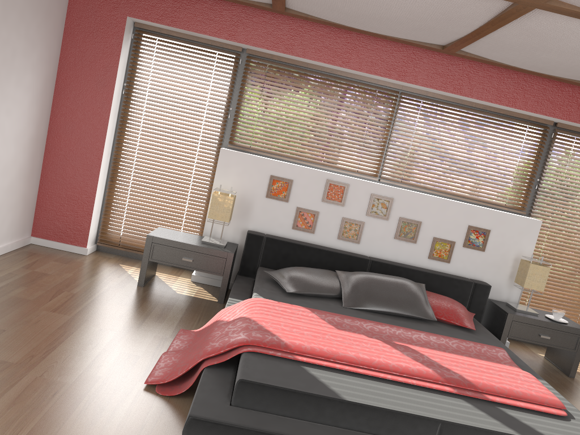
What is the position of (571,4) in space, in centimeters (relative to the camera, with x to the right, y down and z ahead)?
(149, -112, 265)

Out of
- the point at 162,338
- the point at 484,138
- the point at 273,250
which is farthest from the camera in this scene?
the point at 484,138

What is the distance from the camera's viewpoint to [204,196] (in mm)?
4625

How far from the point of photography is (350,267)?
428cm

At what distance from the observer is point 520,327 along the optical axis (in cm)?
412

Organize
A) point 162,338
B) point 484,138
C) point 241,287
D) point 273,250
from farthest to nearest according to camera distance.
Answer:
point 484,138, point 273,250, point 241,287, point 162,338

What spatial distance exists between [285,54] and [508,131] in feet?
7.06

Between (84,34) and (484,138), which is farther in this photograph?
(484,138)

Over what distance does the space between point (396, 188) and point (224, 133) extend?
1623 mm

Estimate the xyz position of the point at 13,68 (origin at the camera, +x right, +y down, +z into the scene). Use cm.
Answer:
(-199, -107, 362)

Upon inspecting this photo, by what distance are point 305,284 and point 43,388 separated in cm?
185

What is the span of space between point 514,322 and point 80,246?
3782mm

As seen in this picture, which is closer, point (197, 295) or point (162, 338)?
point (162, 338)

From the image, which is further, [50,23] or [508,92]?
[508,92]

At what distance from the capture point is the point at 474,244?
175 inches

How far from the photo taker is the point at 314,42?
429 cm

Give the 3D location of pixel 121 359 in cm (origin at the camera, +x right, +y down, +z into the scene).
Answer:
(-93, 78, 276)

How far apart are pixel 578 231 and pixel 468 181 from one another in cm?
118

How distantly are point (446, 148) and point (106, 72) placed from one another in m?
3.09

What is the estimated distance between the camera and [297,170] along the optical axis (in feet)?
14.2

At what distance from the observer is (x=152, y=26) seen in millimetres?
4400

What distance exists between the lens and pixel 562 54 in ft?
10.9

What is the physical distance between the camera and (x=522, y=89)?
438cm
